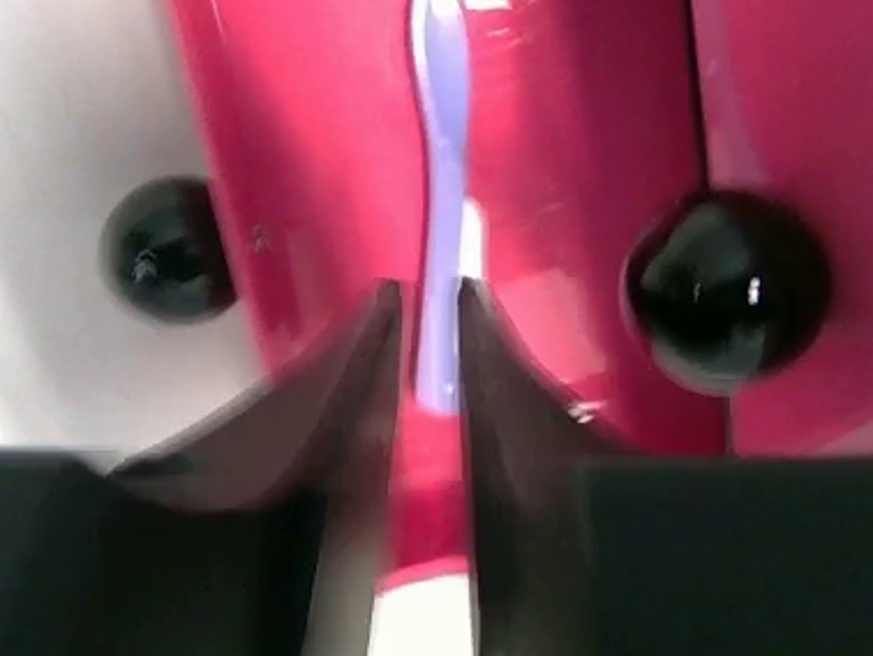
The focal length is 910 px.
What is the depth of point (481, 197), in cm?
20.7
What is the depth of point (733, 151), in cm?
14.6
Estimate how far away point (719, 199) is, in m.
0.14
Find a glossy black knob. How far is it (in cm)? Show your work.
Position in the image: (730, 278)
Edges: (646, 329), (819, 242)
Apparent size = √((819 − 646)² + (329 − 242)²) = 194 px
Real size ≈ 2.8 cm
Distance from the camera = focal length × real size / apparent size = 910 × 2.8 / 194 = 13.1 cm
